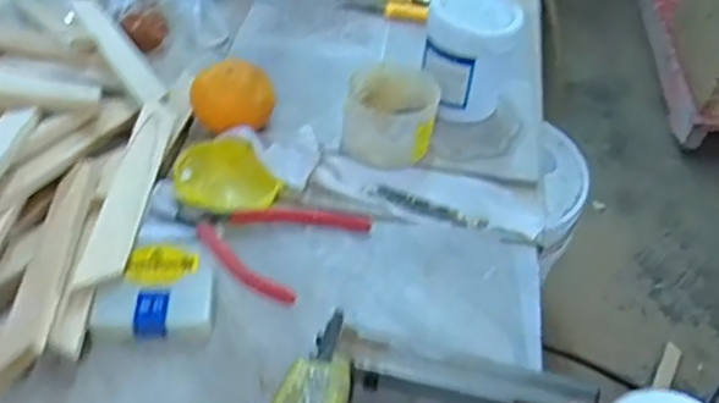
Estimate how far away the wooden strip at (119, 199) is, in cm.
50.7
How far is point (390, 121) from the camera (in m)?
0.566
